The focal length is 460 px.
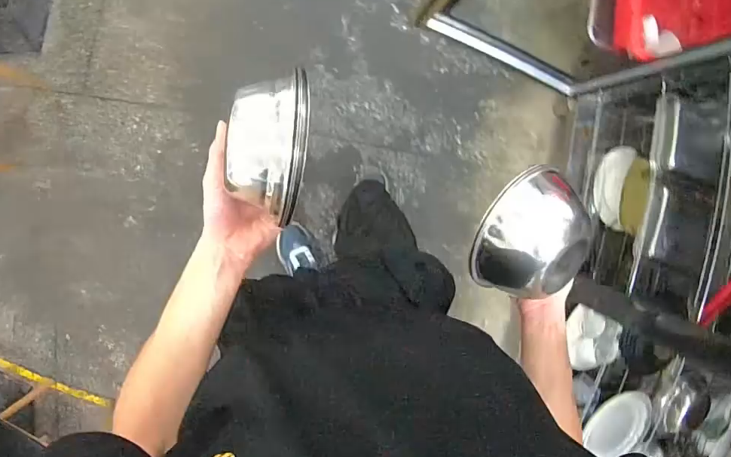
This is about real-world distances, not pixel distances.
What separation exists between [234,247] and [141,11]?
4.125 feet

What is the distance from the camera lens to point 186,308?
0.433 metres

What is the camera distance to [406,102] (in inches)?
56.93

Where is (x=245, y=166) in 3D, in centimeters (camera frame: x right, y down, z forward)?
(-10.6, -5.5, 39.9)

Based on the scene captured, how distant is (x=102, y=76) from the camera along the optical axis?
128.9 centimetres

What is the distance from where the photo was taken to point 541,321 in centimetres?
55.4

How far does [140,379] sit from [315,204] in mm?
1058

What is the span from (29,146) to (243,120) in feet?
4.435

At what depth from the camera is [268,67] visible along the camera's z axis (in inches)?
52.60

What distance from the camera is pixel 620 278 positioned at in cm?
136.0

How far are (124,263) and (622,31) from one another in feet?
5.446

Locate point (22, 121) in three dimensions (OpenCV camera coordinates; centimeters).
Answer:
(-115.5, -34.0, 122.4)

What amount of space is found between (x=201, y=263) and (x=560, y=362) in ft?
1.431

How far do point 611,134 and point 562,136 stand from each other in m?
0.197

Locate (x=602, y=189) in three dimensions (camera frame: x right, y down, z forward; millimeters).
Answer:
(723, -96, 1273)

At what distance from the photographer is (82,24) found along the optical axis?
1266mm

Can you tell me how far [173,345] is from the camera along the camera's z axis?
16.48 inches

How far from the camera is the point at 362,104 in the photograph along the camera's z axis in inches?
56.05
